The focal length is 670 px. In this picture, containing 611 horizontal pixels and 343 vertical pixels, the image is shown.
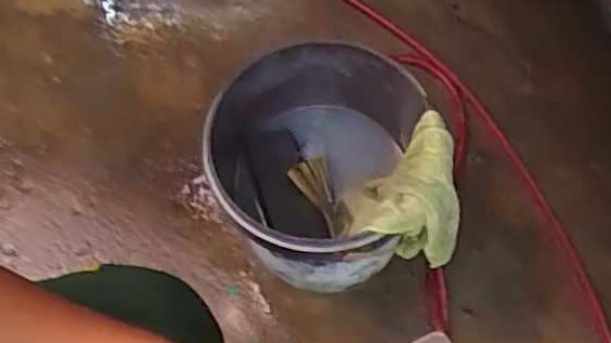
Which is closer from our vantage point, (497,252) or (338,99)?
(338,99)

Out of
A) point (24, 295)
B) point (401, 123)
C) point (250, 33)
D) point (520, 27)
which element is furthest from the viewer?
point (250, 33)

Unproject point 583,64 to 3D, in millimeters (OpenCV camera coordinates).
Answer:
(396, -153, 960)

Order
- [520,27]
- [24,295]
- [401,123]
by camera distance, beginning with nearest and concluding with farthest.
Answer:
[24,295], [401,123], [520,27]

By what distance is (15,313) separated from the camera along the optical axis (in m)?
0.438

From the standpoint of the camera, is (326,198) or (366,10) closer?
(326,198)

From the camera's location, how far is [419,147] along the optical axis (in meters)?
0.649

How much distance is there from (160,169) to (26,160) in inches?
7.79

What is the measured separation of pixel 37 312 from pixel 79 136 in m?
0.547

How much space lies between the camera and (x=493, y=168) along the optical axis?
2.957 feet

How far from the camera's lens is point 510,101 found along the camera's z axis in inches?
40.05

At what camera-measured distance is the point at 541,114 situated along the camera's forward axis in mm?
992

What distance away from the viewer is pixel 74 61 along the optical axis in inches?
40.05

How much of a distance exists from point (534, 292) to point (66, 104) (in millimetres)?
695

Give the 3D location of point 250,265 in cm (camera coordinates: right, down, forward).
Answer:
(-6.9, 11.8, 84.3)

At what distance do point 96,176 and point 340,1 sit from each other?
0.450 metres

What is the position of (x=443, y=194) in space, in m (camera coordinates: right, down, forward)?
(0.128, 0.021, 0.622)

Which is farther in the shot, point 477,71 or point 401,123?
point 477,71

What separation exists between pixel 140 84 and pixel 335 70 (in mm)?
372

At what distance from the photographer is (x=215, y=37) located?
1.149m

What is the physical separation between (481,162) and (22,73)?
683 mm

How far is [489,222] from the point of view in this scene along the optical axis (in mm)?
888

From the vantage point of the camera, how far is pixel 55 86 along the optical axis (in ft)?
3.255
